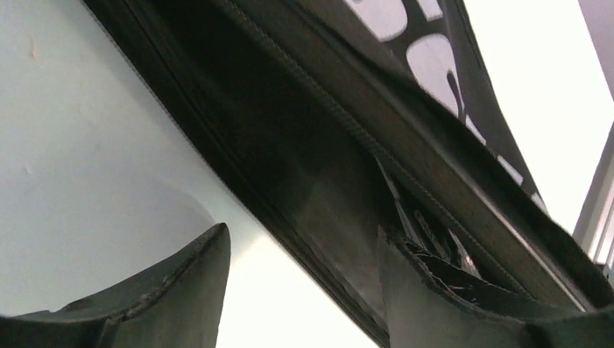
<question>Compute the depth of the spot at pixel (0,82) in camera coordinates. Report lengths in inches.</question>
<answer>4</answer>
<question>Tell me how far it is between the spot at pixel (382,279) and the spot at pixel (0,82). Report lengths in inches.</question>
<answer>5</answer>
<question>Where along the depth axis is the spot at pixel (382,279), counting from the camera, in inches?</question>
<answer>5</answer>
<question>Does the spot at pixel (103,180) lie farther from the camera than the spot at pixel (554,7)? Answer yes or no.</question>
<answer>No</answer>
